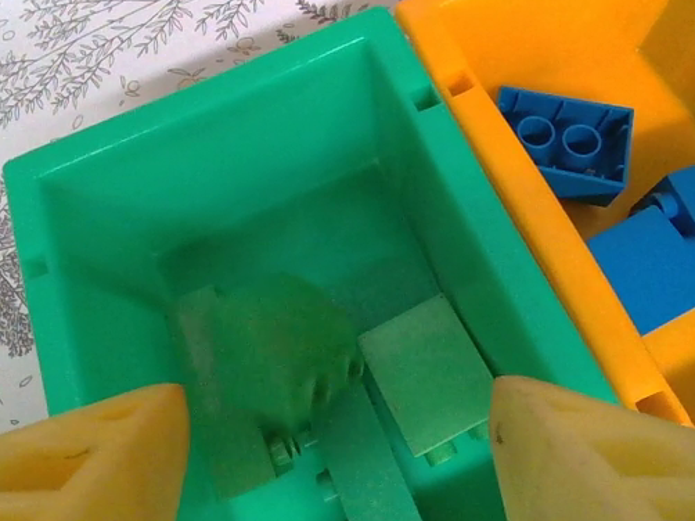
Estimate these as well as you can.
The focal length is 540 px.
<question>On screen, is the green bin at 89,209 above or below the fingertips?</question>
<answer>The green bin at 89,209 appears above the fingertips in the picture.</answer>
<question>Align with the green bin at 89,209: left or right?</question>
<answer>That's left.</answer>
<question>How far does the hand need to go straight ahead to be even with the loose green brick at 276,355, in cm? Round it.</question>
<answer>Around 5 centimeters to go.</answer>
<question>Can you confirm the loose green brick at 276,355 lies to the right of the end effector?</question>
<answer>No</answer>
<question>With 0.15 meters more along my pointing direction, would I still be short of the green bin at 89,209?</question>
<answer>No</answer>
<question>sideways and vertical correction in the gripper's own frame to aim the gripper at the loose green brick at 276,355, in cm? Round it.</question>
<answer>It's 2 centimeters left and 3 centimeters down.</answer>
